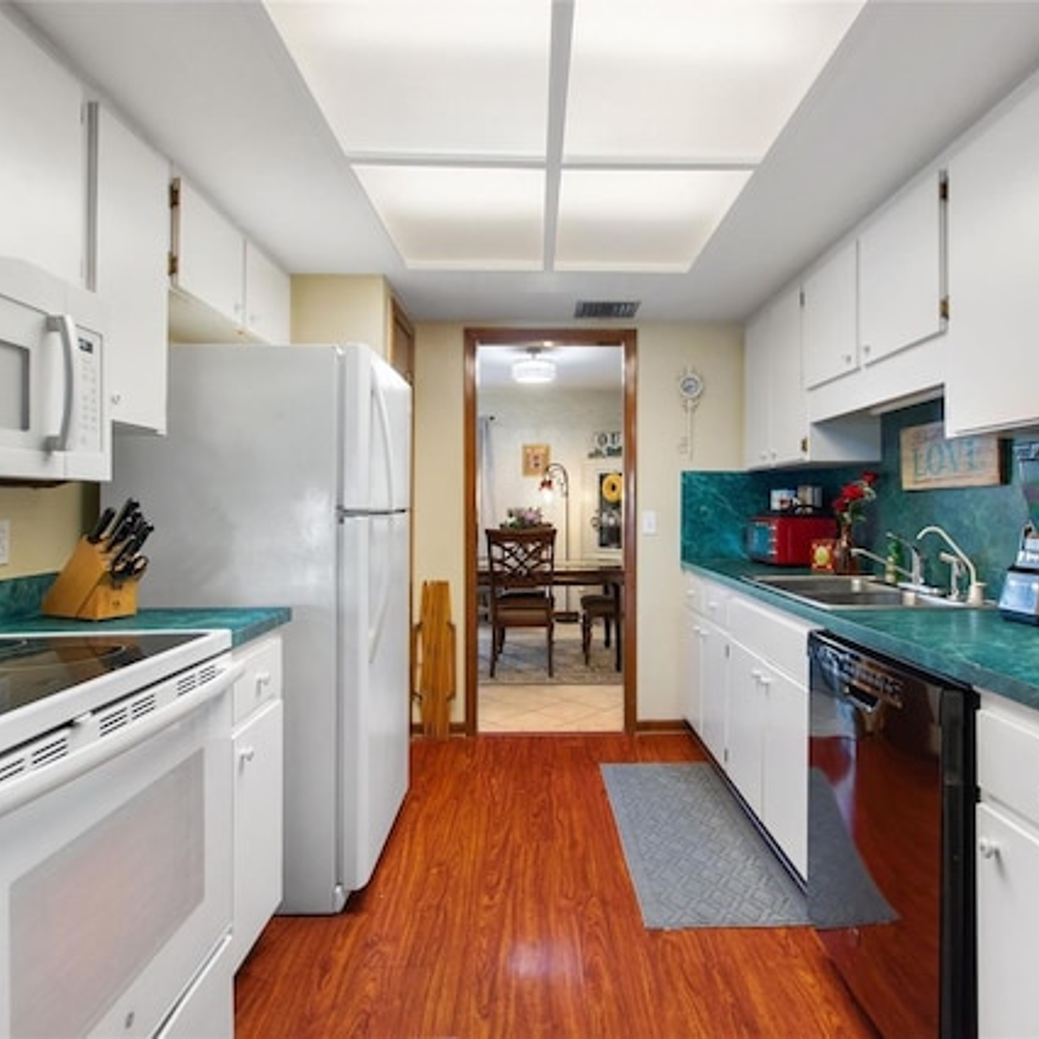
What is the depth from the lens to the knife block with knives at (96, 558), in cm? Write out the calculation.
Edges: (127, 499), (127, 617)
True span across the line of sight ≈ 30.1 cm
Span in pixels = 617 − 499 = 118 px
Focal length ≈ 660 px
Distance = focal length × true span / span in pixels = 660 × 30.1 / 118 = 168.4 cm
